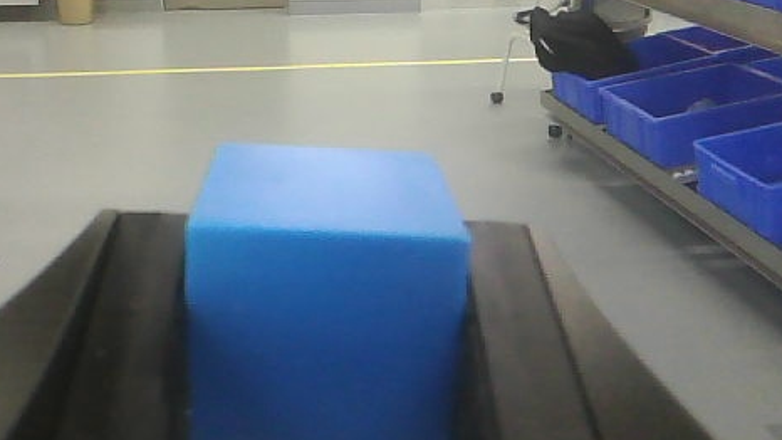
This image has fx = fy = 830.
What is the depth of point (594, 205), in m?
2.50
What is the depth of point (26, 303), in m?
0.09
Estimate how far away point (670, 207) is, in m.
2.48
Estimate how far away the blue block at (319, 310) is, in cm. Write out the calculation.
Actual size ≈ 3.1 cm
Edges: (188, 305), (462, 317)
Size in pixels = √((462 - 188)² + (317 - 305)²) = 274 px
Depth = focal length · actual size / size in pixels = 830 · 3.1 / 274 = 9.4 cm
